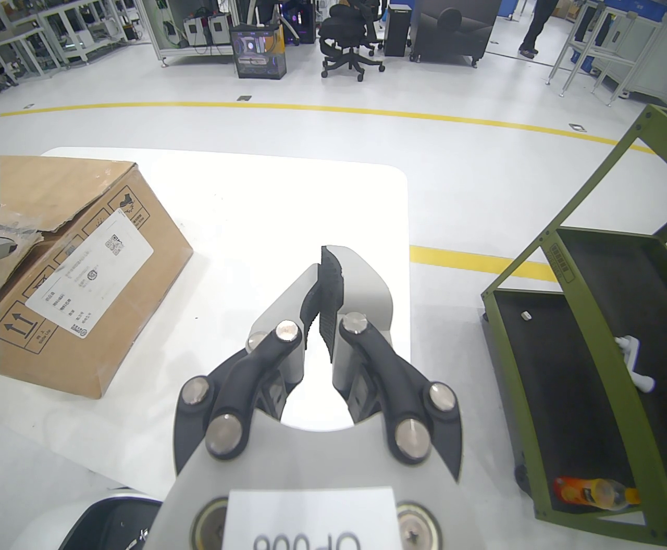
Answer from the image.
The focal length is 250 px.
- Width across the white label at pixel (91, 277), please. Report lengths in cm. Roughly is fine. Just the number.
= 7
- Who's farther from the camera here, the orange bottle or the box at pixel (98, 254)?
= orange bottle
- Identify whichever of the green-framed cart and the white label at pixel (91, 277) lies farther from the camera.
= green-framed cart
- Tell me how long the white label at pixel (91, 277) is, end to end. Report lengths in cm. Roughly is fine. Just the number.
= 13
